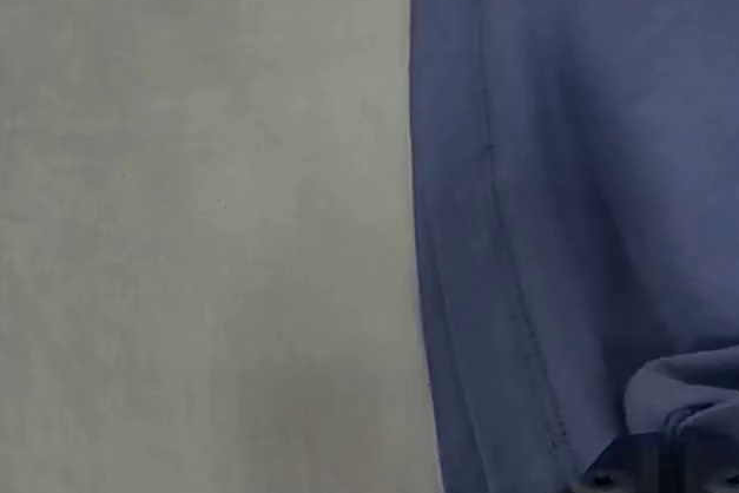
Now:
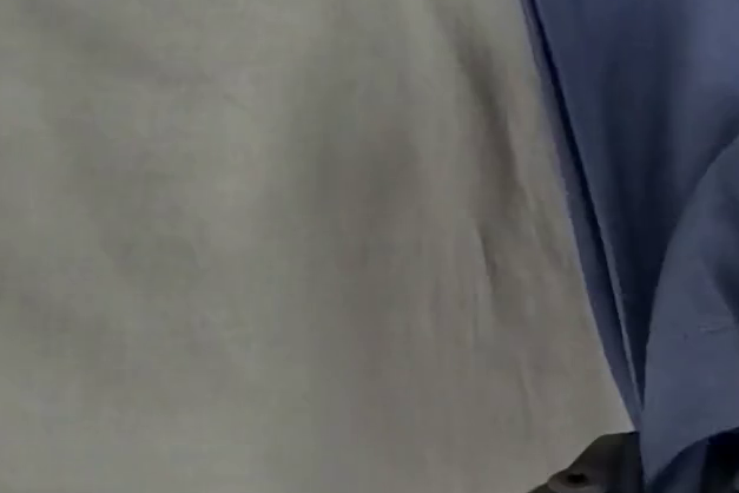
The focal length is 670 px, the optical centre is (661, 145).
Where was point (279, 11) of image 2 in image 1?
out of view
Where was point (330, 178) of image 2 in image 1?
out of view
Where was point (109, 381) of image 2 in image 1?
[88, 33]
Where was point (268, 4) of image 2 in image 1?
out of view
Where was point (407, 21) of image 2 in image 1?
out of view
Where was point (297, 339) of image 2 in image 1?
out of view
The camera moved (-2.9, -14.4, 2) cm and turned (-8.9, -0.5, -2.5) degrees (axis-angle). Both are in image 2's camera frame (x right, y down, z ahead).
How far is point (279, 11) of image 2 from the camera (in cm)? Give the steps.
Match in image 1: out of view, so can't triangulate
Depth ≈ 19.3 cm
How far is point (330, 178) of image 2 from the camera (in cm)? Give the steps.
Match in image 1: out of view, so can't triangulate
Depth ≈ 17.6 cm
